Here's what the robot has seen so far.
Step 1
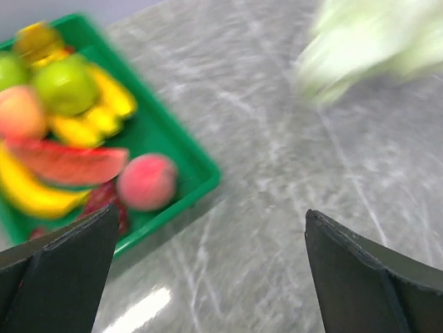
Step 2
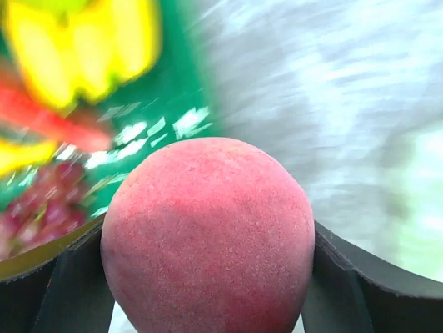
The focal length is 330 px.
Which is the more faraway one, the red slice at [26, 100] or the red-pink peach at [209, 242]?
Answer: the red slice
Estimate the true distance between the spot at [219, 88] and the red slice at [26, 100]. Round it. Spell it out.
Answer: seven inches
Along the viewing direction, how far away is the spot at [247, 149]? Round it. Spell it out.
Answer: four inches
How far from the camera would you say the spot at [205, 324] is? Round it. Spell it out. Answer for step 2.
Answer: four inches
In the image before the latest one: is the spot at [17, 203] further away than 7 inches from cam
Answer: yes
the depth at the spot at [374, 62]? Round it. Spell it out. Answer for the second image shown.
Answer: fourteen inches
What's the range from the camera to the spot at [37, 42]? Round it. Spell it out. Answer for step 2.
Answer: ten inches
